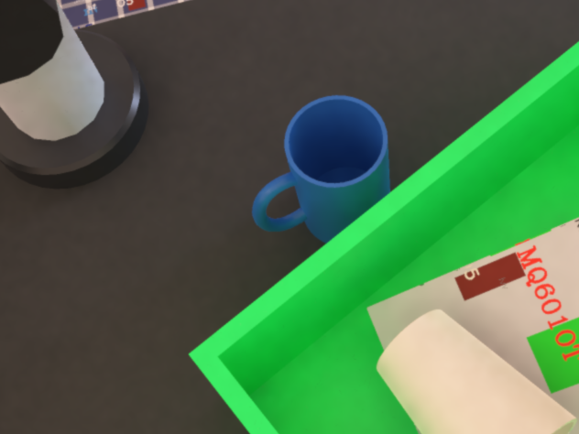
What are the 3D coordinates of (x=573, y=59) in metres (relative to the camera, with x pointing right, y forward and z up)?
(0.188, 0.606, 0.104)

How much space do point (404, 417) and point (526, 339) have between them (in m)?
0.112

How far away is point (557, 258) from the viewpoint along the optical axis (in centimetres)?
57.7

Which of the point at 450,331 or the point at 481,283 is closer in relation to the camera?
the point at 450,331

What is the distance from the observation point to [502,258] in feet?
1.935

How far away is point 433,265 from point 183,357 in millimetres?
199

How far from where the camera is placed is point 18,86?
655 mm

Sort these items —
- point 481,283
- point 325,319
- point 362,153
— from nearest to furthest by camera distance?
point 481,283
point 325,319
point 362,153

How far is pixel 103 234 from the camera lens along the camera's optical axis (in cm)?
73.1

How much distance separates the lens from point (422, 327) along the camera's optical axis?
1.824 feet

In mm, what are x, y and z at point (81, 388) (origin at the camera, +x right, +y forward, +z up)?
(-155, 684, -129)

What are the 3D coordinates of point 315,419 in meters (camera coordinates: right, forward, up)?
(0.019, 0.651, -0.144)

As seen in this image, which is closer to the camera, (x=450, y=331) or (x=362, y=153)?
(x=450, y=331)

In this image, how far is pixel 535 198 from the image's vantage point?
2.283 ft

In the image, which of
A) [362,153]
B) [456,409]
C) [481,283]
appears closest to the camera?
[456,409]

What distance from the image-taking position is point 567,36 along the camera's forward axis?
75.1 cm

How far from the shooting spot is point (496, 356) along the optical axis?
551mm

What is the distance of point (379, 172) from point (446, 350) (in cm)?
13.4

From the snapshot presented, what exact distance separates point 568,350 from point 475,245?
0.440ft

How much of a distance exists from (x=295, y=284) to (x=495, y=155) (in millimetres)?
172

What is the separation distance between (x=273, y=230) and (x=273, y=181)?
0.196ft

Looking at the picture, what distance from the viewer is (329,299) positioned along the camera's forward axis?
2.038 ft
